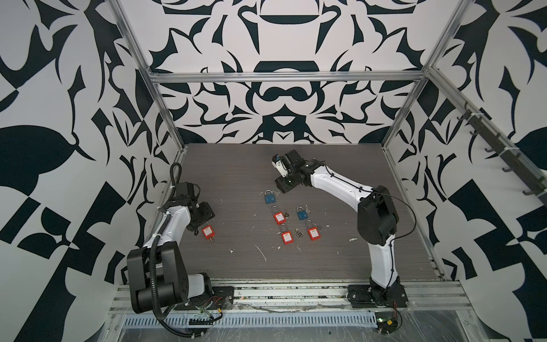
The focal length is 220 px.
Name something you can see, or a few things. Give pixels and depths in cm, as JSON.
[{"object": "white slotted cable duct", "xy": [352, 319], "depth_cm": 71.7}, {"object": "small electronics board", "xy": [386, 320], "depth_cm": 72.2}, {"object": "aluminium base rail", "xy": [382, 297], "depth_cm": 65.4}]
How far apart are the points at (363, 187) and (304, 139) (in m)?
0.743
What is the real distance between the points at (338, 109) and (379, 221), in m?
0.730
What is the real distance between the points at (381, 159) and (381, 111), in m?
0.261
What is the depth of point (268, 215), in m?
0.962
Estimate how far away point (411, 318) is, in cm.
71.7
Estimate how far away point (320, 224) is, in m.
0.934
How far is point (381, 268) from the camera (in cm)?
61.3
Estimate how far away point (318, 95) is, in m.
1.062
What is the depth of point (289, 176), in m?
0.805
